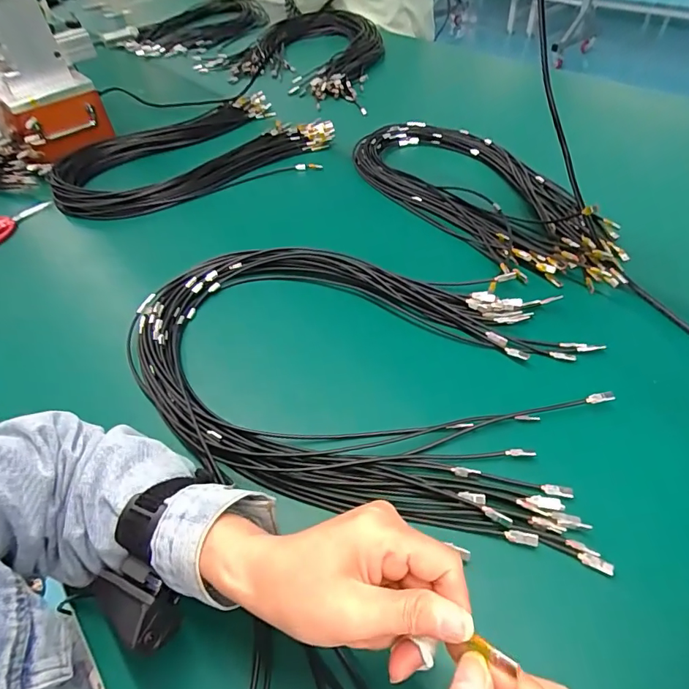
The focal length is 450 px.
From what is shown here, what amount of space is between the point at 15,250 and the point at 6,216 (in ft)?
0.279

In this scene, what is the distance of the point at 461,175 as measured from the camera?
77.3 centimetres

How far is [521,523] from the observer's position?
35.6 cm

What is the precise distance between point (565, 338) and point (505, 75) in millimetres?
1190

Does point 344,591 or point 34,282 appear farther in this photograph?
point 34,282

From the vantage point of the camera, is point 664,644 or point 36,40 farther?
point 36,40

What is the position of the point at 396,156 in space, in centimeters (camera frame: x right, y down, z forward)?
(9.5, -34.5, 83.2)

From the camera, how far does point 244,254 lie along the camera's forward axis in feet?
1.983

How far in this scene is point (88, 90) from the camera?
2.881ft

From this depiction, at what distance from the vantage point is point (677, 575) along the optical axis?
0.332 meters

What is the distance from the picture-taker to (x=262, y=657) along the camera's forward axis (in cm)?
31.9

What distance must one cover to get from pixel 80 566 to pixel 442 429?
30.6 cm

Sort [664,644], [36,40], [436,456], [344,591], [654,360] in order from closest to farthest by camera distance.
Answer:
1. [344,591]
2. [664,644]
3. [436,456]
4. [654,360]
5. [36,40]

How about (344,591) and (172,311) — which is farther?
(172,311)

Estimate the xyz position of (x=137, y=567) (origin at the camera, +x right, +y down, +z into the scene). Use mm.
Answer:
(-137, 147, 300)

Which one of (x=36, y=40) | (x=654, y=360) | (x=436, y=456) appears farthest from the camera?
(x=36, y=40)

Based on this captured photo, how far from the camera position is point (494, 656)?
0.194m

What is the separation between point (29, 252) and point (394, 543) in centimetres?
80.1

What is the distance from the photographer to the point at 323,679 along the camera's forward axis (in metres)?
0.306

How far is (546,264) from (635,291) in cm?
10.4

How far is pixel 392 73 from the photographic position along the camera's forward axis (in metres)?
1.258

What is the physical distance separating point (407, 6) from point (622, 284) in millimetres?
1487

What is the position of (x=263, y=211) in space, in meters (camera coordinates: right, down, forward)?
(-0.145, -0.240, 0.813)
